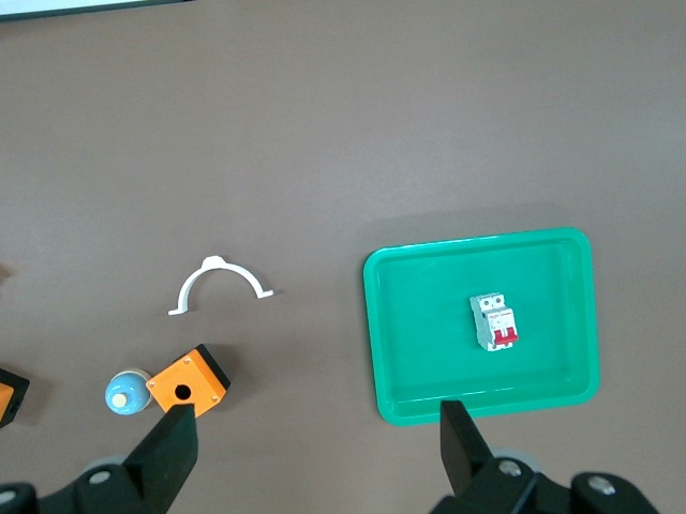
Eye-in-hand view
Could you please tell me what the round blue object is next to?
It is next to an orange and black block with a dark hole in it.
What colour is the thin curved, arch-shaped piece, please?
The curved piece is white.
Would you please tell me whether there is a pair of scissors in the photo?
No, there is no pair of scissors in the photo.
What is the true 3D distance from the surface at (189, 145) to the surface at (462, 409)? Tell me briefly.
Approximately 57.3 centimetres.
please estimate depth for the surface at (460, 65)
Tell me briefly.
Approximately 60.0 centimetres.
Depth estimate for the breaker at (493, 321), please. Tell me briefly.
Somewhere near 56.2 centimetres.
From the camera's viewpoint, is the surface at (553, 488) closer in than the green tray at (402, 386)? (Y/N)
Y
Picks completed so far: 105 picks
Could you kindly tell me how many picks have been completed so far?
So far, 105 picks have been completed.
